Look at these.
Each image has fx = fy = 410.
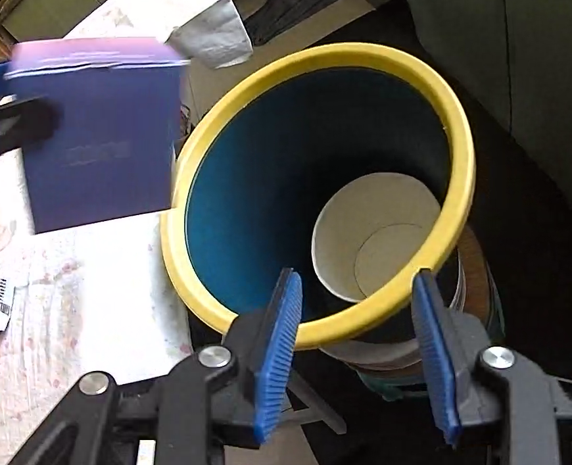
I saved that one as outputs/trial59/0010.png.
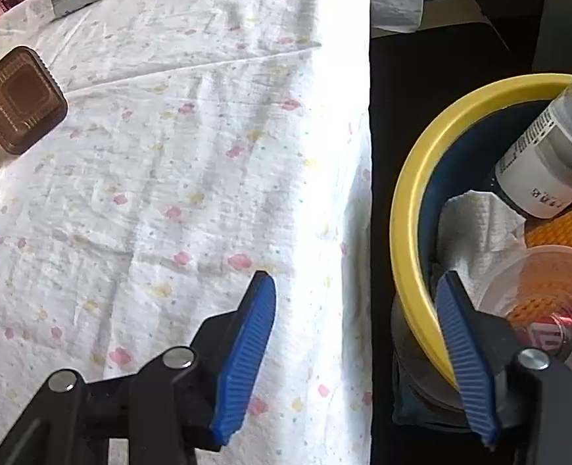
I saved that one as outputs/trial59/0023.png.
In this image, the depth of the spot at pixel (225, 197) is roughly 189 millimetres.
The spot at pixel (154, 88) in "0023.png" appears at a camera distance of 248 millimetres.
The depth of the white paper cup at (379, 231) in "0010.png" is 395 millimetres.
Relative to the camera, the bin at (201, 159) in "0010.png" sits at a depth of 333 millimetres.
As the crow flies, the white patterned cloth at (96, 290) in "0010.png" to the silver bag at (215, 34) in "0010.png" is 448 millimetres.
